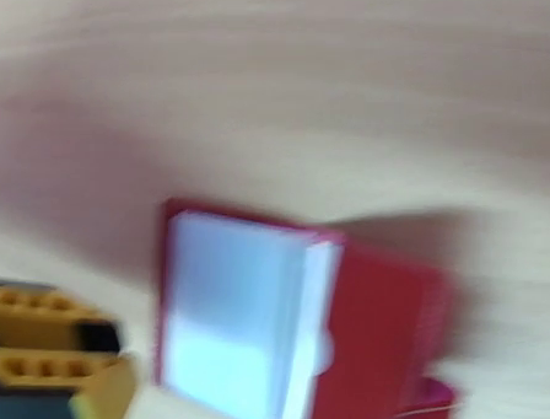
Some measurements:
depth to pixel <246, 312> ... 24 cm.
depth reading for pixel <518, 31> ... 19 cm.
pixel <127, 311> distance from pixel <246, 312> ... 9 cm.
